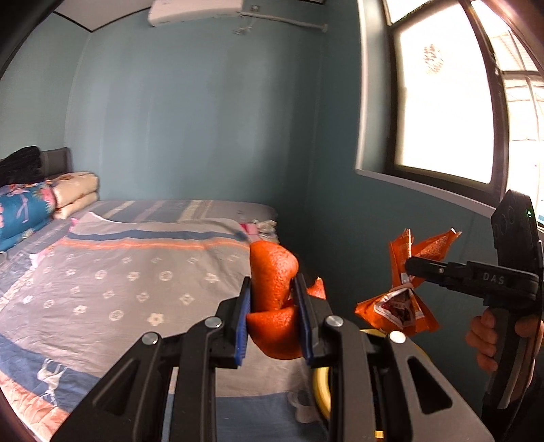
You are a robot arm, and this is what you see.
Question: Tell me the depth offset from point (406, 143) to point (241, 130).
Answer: around 2.6 feet

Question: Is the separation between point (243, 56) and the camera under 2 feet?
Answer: no

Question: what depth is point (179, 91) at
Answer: around 4.5 feet

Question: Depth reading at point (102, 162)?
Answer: around 4.9 feet

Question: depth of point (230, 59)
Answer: around 4.3 feet

